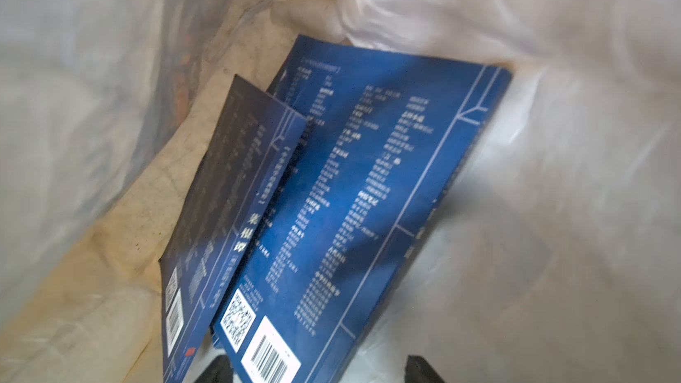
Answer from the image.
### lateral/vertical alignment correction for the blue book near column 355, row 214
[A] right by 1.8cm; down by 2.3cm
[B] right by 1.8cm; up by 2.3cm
B

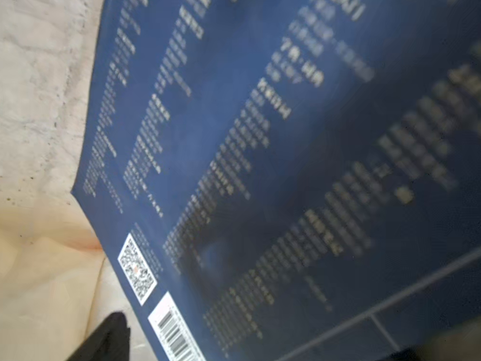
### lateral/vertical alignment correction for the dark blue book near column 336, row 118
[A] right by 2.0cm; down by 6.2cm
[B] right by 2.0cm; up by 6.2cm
B

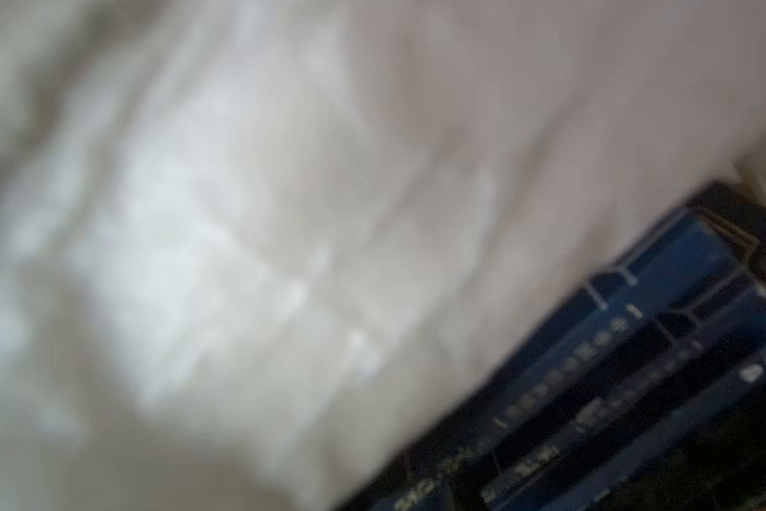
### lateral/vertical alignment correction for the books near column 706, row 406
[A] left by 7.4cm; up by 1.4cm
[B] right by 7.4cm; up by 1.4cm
B

